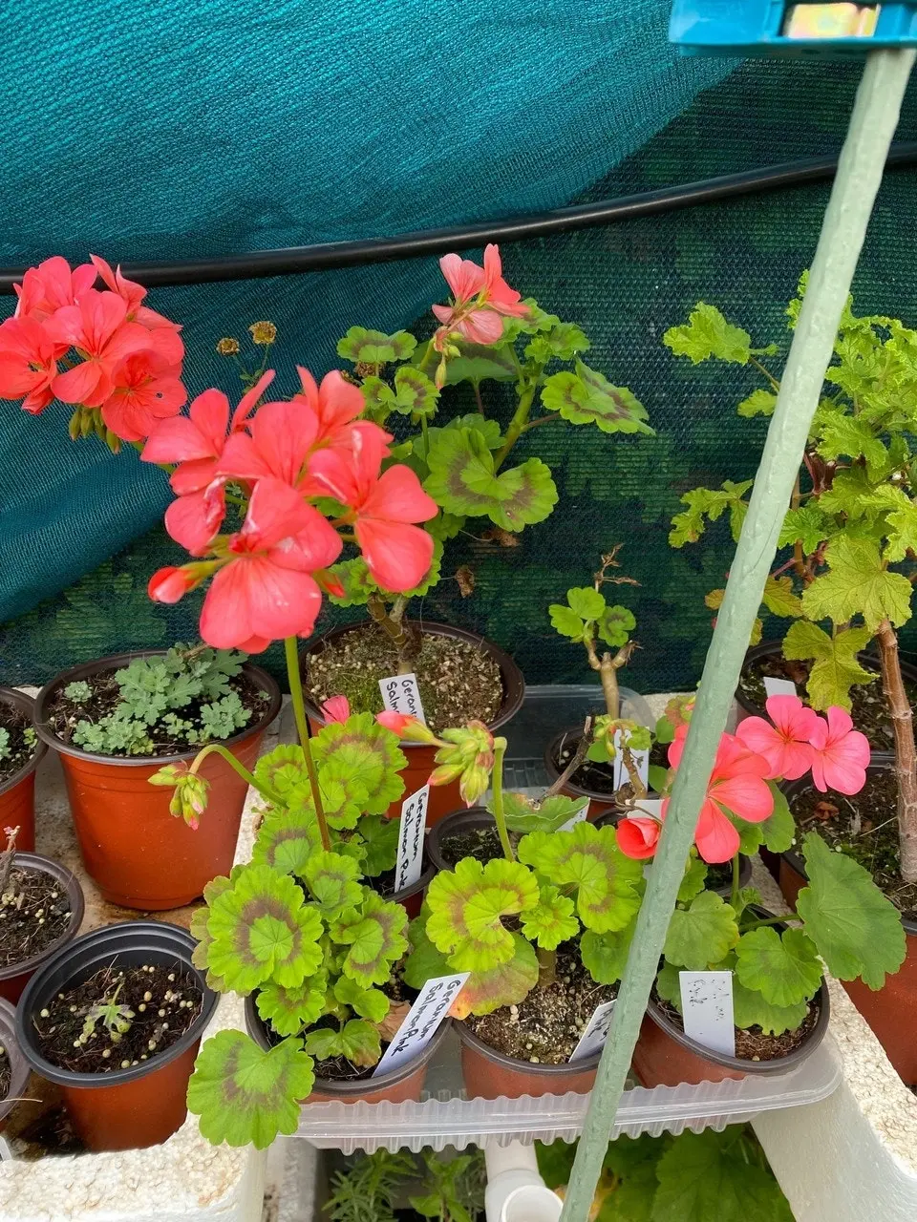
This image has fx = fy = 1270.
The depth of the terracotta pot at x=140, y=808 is 73.0 cm.
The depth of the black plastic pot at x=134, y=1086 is 60.9 cm.
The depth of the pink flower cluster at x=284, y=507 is 40.6 cm.
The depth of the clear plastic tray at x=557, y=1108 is 58.8 cm.
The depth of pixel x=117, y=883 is 76.0 cm.
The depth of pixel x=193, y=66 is 51.9 cm.
